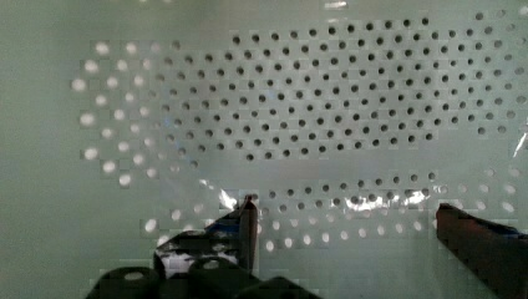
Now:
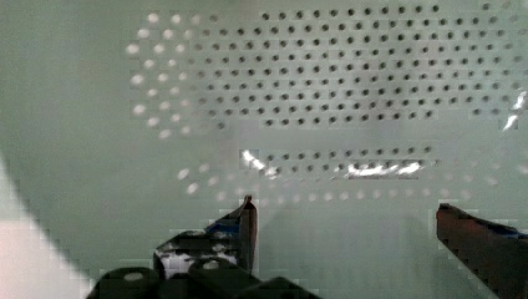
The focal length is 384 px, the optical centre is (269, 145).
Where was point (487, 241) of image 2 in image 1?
on the gripper
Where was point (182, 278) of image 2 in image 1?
on the gripper
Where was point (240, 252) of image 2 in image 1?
on the gripper
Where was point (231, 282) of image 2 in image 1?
on the gripper
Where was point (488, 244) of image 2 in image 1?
on the gripper
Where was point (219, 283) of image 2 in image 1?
on the gripper
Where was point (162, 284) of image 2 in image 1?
on the gripper
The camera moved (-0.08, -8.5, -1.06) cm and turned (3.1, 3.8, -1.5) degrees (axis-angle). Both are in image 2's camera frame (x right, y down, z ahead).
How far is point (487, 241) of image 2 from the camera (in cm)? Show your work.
In image 1: it moves with the camera, so can't triangulate
Estimated depth ≈ 13.5 cm
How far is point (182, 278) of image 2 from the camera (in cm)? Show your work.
In image 1: it moves with the camera, so can't triangulate
Estimated depth ≈ 10.7 cm
